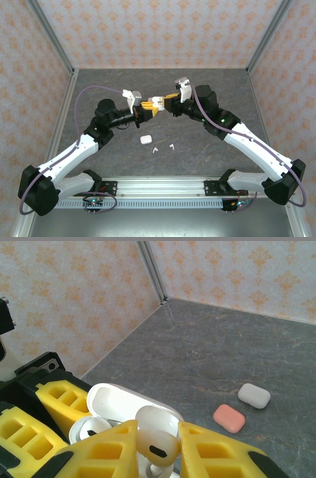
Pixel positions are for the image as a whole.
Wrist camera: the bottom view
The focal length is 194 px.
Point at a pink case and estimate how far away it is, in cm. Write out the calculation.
Position in the image: (229, 418)
Edge pixels: (223, 427), (234, 410)
Size in the image = sqrt((234 - 223)**2 + (427 - 410)**2) = 20 px
Physical size ~ 4.3 cm
Distance from the camera = focal length * physical size / size in the image = 194 * 4.3 / 20 = 41.7 cm
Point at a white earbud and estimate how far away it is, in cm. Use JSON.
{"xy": [155, 436], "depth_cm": 8.6}
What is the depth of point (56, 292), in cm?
60.6
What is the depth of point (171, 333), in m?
0.671
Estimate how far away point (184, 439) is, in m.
0.073
